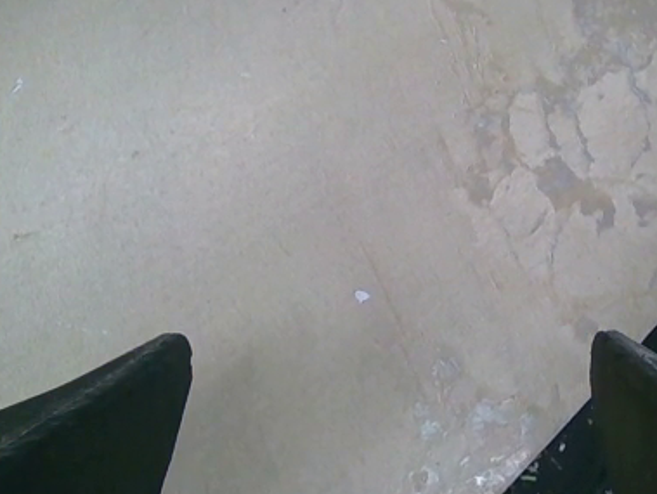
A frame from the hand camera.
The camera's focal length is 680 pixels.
The spot at pixel 42,328 is less than 0.4 metres from camera, true? Yes or no?
yes
So how far away from us is the spot at pixel 467,132 in this picture?
It's 0.320 metres away.
From this vantage point, how far off is the spot at pixel 274,162?
0.288 metres or so.
Of the two, the spot at pixel 45,236 and the spot at pixel 524,155, which is closest to the camera?
That's the spot at pixel 45,236.
Find the depth of the spot at pixel 188,16.
Roughly 0.301 metres.
How far from the camera would you say the spot at pixel 467,345 is?
It's roughly 0.281 metres from the lens.
What is the Euclidean distance between the spot at pixel 188,16 and the spot at pixel 42,328?
Somewhere around 0.144 metres.
